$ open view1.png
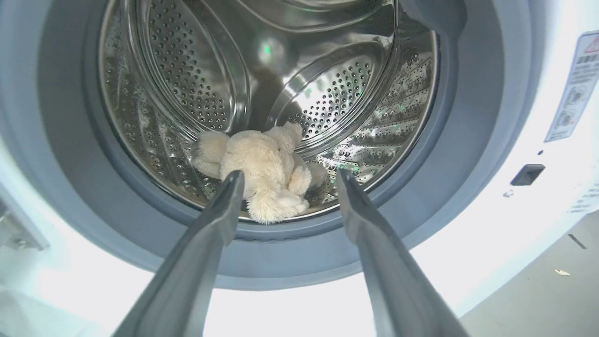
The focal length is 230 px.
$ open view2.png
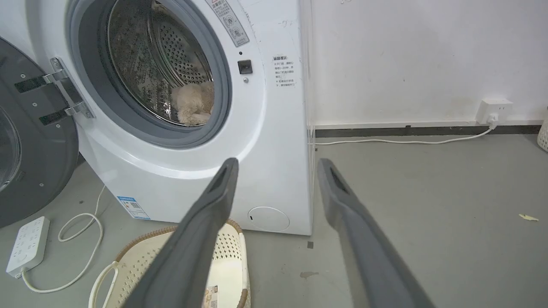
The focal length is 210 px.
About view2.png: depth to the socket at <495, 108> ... 80.9 centimeters
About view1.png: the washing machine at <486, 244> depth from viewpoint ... 25.2 centimeters
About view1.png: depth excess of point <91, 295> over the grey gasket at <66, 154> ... 8.7 centimeters
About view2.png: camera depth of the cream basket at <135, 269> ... 52.3 centimeters
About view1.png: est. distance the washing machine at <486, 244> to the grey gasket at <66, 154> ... 40.2 centimeters
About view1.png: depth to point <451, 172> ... 21.2 centimeters
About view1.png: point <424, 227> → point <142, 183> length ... 29.1 centimeters
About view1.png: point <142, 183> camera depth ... 23.0 centimeters
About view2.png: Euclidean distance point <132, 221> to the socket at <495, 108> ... 150.1 centimeters
